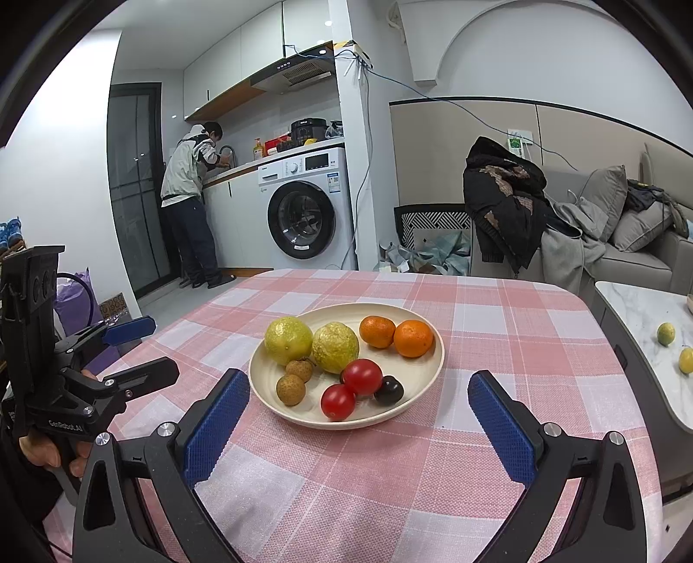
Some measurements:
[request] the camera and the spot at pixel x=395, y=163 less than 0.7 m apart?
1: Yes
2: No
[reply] 2
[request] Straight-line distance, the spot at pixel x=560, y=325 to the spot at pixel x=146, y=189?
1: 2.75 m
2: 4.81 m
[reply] 1
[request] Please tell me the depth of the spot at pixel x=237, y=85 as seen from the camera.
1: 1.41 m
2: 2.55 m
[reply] 1
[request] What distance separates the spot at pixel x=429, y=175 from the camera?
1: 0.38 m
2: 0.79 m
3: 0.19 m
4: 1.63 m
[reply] 4
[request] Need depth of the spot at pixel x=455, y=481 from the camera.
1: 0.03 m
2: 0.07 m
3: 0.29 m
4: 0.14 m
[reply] 4
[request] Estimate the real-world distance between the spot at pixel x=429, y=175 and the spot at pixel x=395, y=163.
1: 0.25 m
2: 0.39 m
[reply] 1
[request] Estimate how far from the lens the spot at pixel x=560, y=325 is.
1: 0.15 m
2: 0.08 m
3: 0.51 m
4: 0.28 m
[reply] 4
